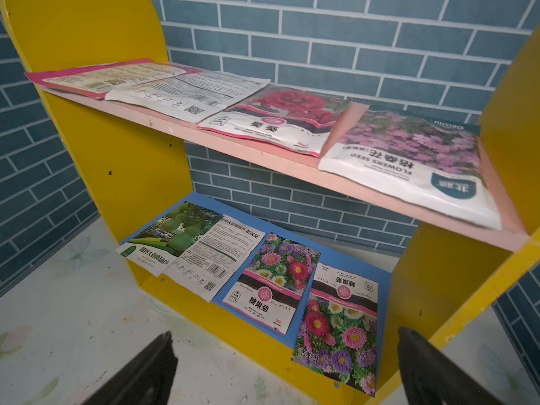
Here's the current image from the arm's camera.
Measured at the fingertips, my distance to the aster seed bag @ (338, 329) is 0.304 m.
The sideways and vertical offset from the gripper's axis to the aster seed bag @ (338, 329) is 0.090 m to the right and 0.228 m down.
